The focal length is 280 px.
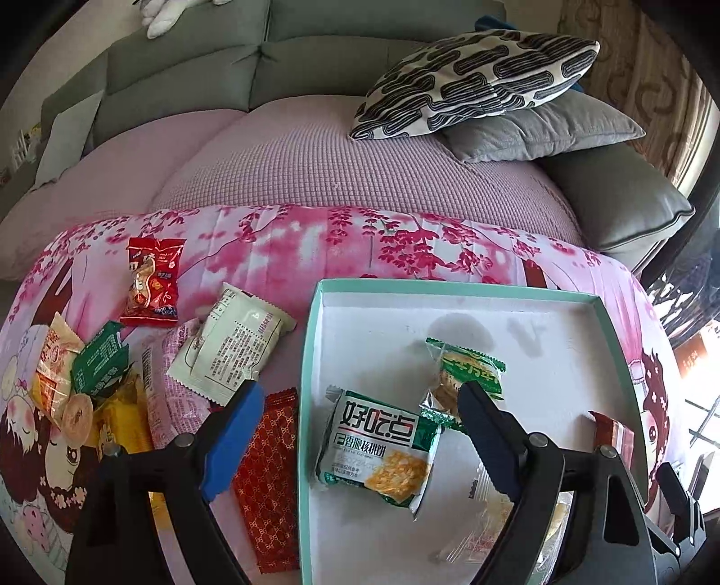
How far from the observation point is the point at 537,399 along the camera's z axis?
180mm

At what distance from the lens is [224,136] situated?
0.426 m

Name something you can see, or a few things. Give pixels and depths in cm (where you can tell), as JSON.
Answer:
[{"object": "red patterned pack", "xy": [270, 477], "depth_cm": 13.9}, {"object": "white pack", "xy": [230, 356], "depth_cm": 16.1}, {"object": "red peanut bag", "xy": [151, 284], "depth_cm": 19.2}, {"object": "green-and-white cracker pack", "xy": [383, 455], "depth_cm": 13.4}, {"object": "patterned cushion", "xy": [473, 77]}, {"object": "green-wrapped round biscuit", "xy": [464, 374], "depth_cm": 15.9}]

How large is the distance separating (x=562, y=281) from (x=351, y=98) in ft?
2.119

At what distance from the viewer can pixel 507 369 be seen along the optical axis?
19.4 cm

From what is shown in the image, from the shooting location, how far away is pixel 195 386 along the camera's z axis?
150 millimetres

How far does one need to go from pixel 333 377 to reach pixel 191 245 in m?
0.202

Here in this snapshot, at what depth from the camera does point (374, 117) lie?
1.168ft

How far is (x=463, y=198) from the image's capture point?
1.046 ft

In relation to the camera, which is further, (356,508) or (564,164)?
(564,164)

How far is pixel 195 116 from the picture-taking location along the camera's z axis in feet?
1.796

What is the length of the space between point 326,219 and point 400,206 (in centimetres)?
9.3

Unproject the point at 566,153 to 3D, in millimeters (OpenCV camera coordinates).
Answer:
(388, -294, 344)

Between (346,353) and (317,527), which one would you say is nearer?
(317,527)

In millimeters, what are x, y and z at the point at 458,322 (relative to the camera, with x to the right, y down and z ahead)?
(81, 10, 214)

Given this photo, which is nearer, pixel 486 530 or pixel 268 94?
pixel 486 530

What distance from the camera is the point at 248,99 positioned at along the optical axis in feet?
2.025

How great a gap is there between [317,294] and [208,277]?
0.384ft
